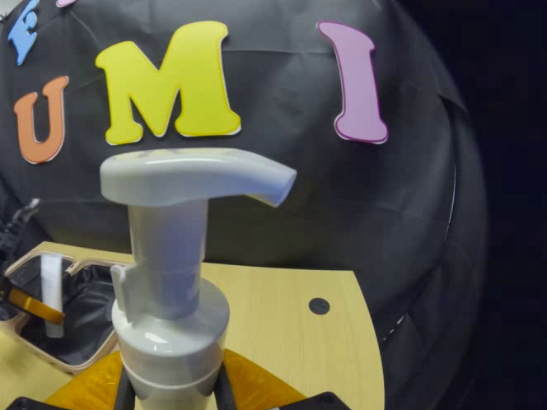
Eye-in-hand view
Prompt: Would you say the surface at 248,386 sits under 50 mm away from the camera?
Response: No.

Prompt: Would you say the surface at 214,169 sits under 100 mm away from the camera?
Response: Yes.

Prompt: Would you say the surface at 142,214 sits under 40 mm away from the camera?
Response: No.

Prompt: Would you say the surface at 228,334 sits under 1000 mm away from the camera?
Response: Yes.

